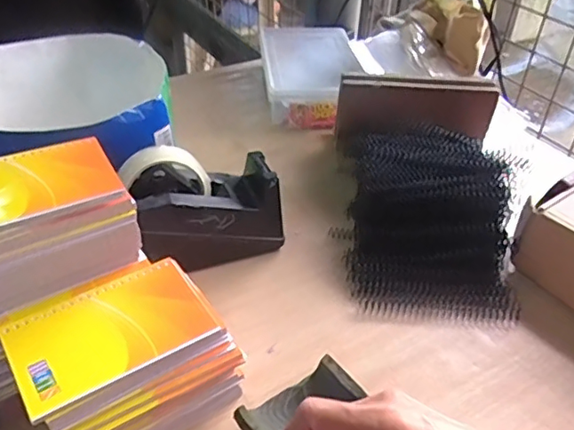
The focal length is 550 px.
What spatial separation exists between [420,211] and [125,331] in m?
0.334

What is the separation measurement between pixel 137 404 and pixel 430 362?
0.859 feet

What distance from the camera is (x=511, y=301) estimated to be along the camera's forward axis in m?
0.550

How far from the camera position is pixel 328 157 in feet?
2.482

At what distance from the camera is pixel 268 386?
47.1cm

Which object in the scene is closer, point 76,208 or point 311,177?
point 76,208

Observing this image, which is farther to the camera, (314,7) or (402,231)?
(314,7)

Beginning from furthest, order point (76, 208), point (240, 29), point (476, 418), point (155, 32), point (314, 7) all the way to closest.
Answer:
point (155, 32) > point (240, 29) > point (314, 7) > point (476, 418) > point (76, 208)

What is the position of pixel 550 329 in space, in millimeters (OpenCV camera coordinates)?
(255, 110, 533)

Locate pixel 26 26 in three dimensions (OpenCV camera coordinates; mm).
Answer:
(-1081, -782, 2285)

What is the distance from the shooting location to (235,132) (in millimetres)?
825

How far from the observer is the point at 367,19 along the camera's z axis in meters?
1.147

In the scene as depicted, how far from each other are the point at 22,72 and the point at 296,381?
51.0 cm

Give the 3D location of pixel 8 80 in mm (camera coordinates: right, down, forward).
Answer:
(-343, -166, 680)

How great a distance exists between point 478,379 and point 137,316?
29.7 centimetres

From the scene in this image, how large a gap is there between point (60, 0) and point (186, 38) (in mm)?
595

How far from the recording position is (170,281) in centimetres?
42.1

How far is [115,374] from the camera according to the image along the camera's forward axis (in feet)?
1.185

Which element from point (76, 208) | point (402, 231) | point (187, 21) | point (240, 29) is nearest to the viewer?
point (76, 208)

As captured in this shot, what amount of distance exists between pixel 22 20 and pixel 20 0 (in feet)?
0.283

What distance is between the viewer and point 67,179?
402 mm

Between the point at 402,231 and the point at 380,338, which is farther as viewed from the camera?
the point at 402,231

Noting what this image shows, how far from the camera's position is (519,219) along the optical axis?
590 mm
